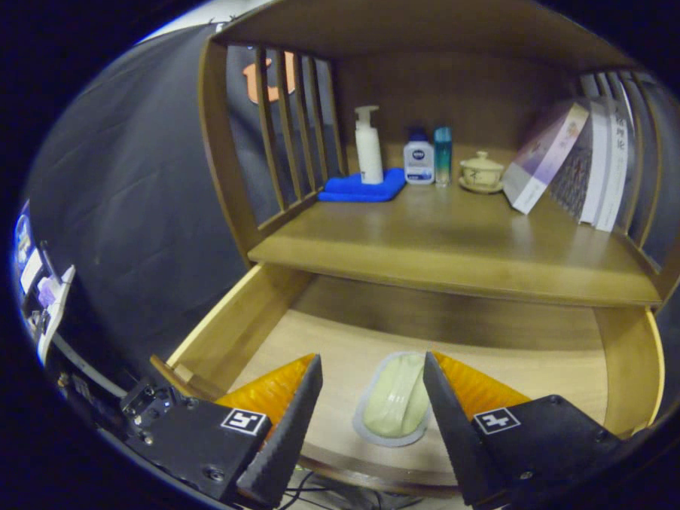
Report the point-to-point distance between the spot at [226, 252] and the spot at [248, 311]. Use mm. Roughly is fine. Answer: 902
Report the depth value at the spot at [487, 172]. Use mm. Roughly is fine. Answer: 347
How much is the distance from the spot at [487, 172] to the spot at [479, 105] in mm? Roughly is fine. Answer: 173
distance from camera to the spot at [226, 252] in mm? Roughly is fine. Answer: 1078
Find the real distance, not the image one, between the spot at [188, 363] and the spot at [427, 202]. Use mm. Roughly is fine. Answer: 426
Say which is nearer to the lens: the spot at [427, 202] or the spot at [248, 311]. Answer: spot at [248, 311]
